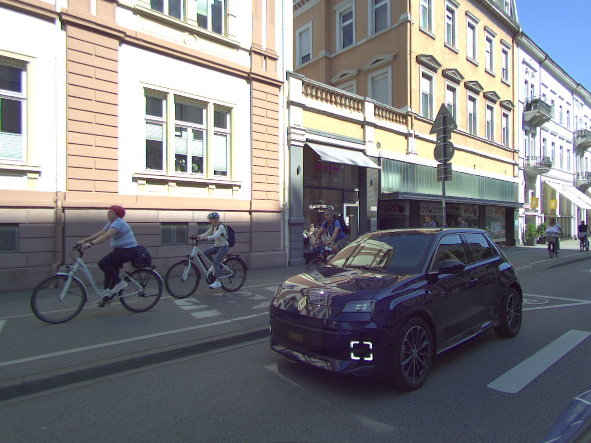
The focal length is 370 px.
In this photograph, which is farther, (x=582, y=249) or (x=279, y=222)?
(x=582, y=249)

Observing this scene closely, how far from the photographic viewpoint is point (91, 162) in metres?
8.52

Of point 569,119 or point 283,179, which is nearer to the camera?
point 283,179

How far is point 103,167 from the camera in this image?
868 centimetres

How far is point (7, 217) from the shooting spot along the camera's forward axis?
7559mm

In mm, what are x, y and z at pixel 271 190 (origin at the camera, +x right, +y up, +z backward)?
(-789, 983, -11924)

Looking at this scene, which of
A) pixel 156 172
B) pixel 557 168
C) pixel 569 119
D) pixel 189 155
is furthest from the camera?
pixel 569 119

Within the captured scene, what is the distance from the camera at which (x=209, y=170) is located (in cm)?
1061

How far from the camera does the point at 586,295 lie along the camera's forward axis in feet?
26.2

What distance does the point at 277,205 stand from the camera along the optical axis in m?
12.1

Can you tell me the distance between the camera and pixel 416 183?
56.3 feet

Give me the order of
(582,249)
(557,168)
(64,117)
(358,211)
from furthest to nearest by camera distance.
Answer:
1. (557,168)
2. (582,249)
3. (358,211)
4. (64,117)

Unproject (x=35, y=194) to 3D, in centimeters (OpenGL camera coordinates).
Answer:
(-562, 55, -787)

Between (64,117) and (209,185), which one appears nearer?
(64,117)

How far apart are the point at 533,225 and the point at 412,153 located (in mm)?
15169

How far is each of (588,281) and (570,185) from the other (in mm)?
29251

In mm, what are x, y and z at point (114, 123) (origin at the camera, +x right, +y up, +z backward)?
(-4413, 2297, -8855)

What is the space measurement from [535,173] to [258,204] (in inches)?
981

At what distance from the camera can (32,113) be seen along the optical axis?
25.8ft

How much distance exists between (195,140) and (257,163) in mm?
2008

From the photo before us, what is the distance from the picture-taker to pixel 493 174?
22.6 meters

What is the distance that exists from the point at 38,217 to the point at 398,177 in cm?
1364

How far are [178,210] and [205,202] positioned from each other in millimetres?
837
